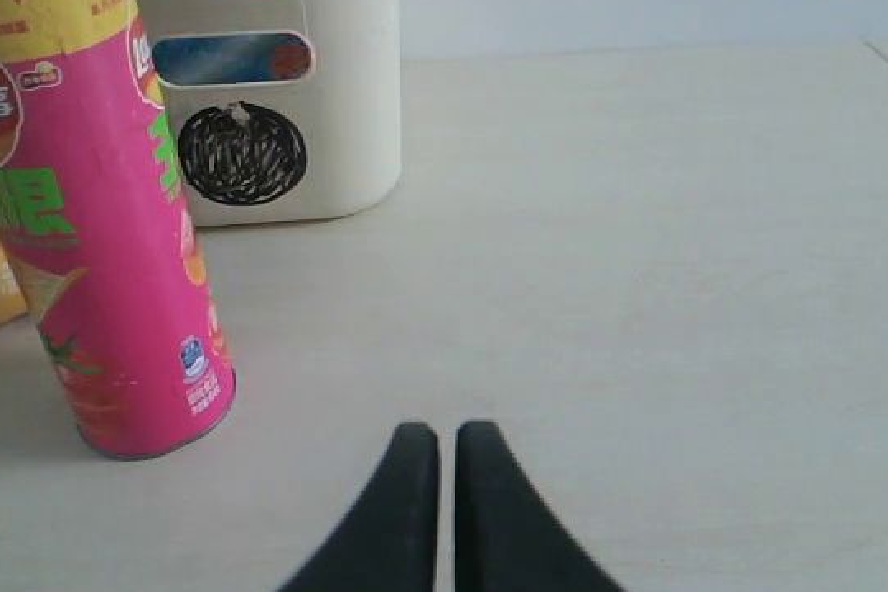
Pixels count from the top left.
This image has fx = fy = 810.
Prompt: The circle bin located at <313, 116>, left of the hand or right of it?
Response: I'd say left.

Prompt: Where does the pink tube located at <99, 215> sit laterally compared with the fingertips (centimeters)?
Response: Probably 11.3 centimeters to the left.

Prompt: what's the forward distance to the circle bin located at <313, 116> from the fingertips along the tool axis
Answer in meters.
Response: 0.324 meters along the approach axis.

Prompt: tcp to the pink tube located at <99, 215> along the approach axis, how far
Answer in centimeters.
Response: Looks like 15.2 centimeters.

